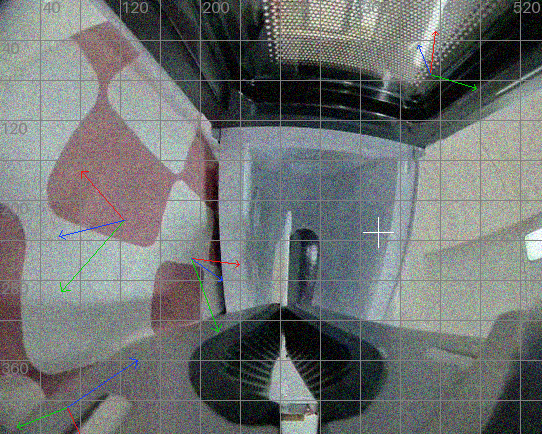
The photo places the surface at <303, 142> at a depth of 16.1 centimetres.
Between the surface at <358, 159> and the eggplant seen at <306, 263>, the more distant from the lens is the surface at <358, 159>.
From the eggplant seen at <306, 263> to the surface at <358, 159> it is 18.9 centimetres.
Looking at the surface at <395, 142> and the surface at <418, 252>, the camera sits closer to the surface at <395, 142>.
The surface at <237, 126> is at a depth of 15.0 centimetres.
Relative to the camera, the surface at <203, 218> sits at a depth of 17.9 centimetres.
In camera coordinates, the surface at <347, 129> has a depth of 13.5 centimetres.
